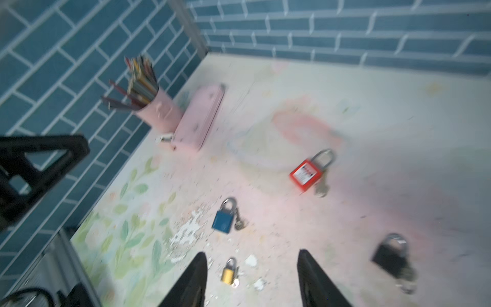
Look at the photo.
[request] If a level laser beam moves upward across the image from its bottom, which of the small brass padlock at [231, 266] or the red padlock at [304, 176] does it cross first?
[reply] the small brass padlock
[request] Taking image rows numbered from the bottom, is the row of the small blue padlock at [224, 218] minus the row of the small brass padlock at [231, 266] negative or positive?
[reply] positive
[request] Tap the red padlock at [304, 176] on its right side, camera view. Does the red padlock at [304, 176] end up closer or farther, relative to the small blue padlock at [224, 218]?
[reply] closer
